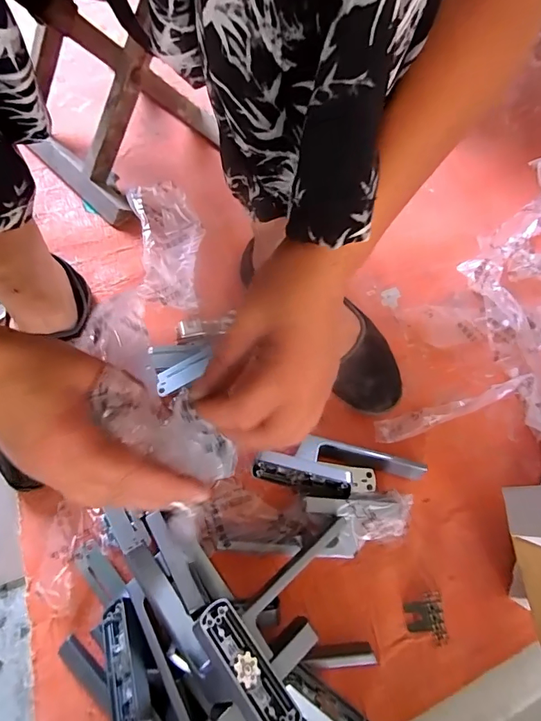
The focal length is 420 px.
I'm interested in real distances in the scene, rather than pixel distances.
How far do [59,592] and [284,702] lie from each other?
22.1 cm

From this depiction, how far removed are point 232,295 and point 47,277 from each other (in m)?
0.224

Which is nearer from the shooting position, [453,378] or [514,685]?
[514,685]

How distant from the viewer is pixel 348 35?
6.32 inches

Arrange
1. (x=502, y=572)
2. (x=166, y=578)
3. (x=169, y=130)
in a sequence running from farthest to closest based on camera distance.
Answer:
1. (x=169, y=130)
2. (x=502, y=572)
3. (x=166, y=578)

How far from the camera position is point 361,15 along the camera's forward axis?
155mm

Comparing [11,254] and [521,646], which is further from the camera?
[521,646]

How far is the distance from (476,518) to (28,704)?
18.04 inches

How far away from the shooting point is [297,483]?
1.393 feet

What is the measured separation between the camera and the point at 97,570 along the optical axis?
1.326 ft

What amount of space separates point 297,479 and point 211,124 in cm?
55.7

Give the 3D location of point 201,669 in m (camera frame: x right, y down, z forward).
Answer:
(-0.054, 0.243, 0.334)

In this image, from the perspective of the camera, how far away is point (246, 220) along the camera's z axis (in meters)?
0.599

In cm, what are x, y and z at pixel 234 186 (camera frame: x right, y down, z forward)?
(-2.8, -13.7, 33.4)

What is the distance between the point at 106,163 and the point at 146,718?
24.20 inches

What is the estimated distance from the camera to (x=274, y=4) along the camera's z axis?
0.186 meters

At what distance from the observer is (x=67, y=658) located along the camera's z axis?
0.373 m

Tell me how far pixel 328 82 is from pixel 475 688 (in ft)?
1.593

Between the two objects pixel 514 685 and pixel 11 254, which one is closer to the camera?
pixel 11 254

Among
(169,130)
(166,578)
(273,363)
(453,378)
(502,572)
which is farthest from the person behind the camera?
(169,130)

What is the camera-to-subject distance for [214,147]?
66.1cm

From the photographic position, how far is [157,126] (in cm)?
67.2

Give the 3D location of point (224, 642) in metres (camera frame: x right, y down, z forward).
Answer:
(-0.035, 0.214, 0.320)
